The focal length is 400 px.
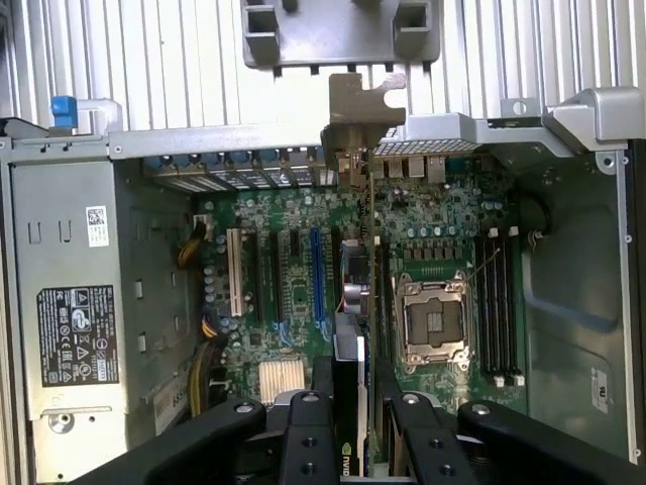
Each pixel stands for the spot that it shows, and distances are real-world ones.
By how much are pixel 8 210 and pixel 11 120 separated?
0.196 feet

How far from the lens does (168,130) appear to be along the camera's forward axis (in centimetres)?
25.1

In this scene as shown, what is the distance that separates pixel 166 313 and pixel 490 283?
30.7 cm

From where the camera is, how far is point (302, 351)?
40.3 cm

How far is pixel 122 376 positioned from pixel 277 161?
0.591 ft

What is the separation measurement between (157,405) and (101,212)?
153 millimetres

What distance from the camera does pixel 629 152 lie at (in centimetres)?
25.1

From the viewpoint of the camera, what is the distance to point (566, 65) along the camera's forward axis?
0.415m

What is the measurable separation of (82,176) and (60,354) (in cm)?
11.7

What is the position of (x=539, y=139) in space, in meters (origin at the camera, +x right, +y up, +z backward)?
(0.145, 0.072, -0.266)

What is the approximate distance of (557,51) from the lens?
0.415 meters

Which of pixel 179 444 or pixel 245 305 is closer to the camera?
pixel 179 444

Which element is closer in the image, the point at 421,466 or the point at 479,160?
the point at 421,466

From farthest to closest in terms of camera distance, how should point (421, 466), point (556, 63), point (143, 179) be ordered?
point (556, 63), point (143, 179), point (421, 466)

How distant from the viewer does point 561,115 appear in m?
0.254

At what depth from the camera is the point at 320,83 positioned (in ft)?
1.373

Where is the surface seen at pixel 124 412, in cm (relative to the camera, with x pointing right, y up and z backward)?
(-13.2, -11.0, -26.2)

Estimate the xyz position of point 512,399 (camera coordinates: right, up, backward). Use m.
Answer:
(0.192, -0.156, -0.403)

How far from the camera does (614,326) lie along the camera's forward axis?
26.5 centimetres

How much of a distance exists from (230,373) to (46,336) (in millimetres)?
183

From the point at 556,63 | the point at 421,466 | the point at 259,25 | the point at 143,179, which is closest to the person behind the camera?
the point at 421,466

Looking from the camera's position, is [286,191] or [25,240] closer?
[25,240]

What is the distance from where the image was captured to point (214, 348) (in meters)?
0.332
